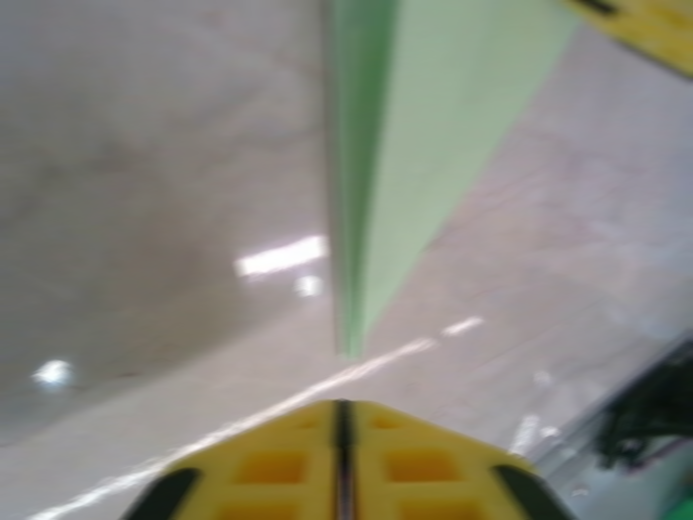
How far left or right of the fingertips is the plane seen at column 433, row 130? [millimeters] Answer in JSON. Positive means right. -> {"right_mm": 24}
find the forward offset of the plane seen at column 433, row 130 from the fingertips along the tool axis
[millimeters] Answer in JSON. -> {"result_mm": 47}
